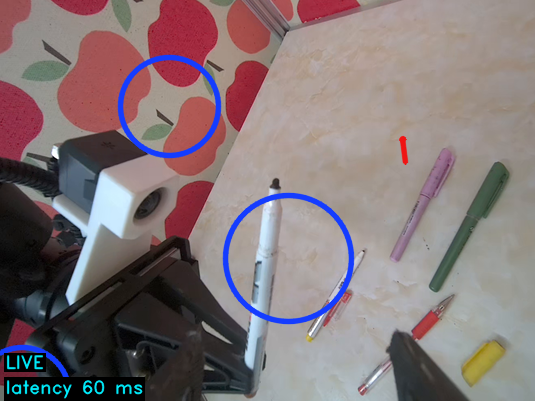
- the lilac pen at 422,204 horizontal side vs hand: Right.
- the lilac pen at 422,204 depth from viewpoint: 12.4 in.
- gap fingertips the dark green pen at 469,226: 10.0 in.
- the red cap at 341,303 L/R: Right.
